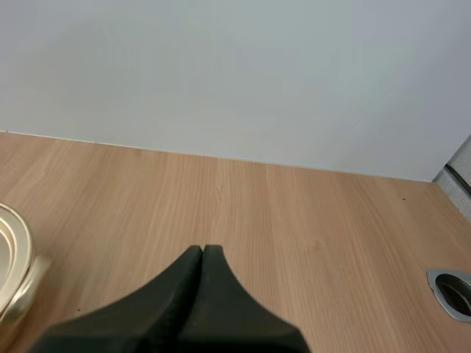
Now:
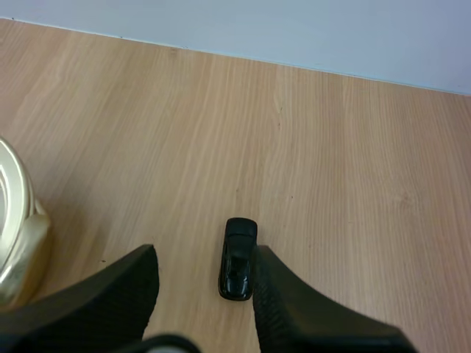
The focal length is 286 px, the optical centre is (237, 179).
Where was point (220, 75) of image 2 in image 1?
[174, 166]
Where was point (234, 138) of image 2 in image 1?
[187, 210]
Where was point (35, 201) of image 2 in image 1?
[36, 250]
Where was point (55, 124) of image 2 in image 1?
[39, 206]
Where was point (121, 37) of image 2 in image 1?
[96, 142]
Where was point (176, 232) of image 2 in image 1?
[142, 282]
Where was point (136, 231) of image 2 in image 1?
[108, 283]
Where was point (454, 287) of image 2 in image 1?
[358, 303]
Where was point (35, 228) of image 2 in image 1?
[43, 265]
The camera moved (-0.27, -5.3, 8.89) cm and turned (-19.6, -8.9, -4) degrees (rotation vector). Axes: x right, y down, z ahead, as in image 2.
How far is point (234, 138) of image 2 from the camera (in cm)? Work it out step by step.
Match in image 1: (187, 210)
Lens distortion: small
Corrected for the turn = (187, 210) rotated by (19.6, 8.9, 4) degrees = (233, 109)
Shift in y = 109 - 138 = -29 px
Pixels from centre = 109 - 179 = -70 px
Depth = (focal length × move down - pixels from centre × move ahead) / shift = (286 × (-5.3) - (-70) × 8.89) / (-29) = (-1515.8 - (-622.3)) / (-29) = -893.5 / (-29) = 30.8 cm
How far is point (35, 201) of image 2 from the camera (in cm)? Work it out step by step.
Match in image 1: (36, 250)
Lens distortion: small
Corrected for the turn = (36, 250) rotated by (19.6, 8.9, 4) degrees = (98, 137)
Shift in y = 137 - 201 = -64 px
Pixels from centre = 137 - 179 = -42 px
Depth = (focal length × move down - pixels from centre × move ahead) / shift = (286 × (-5.3) - (-42) × 8.89) / (-64) = (-1515.8 - (-373.38)) / (-64) = -1142.42 / (-64) = 17.9 cm
